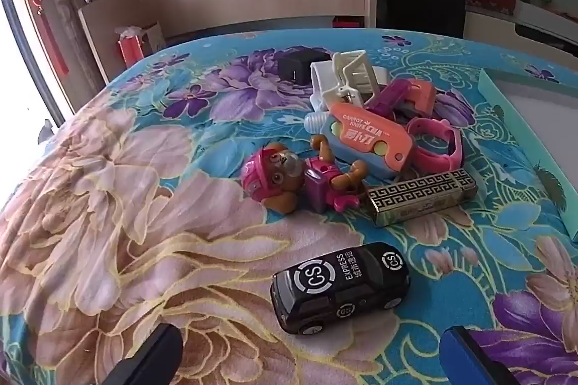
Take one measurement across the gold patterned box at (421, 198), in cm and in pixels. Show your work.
Actual size ≈ 2.5 cm
Edges: (416, 177), (425, 215)
Size in the image = √((425 - 416)² + (215 - 177)²) = 39 px
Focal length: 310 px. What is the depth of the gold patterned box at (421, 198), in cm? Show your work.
Depth = focal length · actual size / size in the image = 310 · 2.5 / 39 = 19.9 cm
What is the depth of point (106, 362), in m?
0.144
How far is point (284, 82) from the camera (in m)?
0.323
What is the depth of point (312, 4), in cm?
117.2
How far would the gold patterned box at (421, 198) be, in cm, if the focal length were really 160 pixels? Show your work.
Depth = focal length · actual size / size in the image = 160 · 2.5 / 39 = 10.3 cm
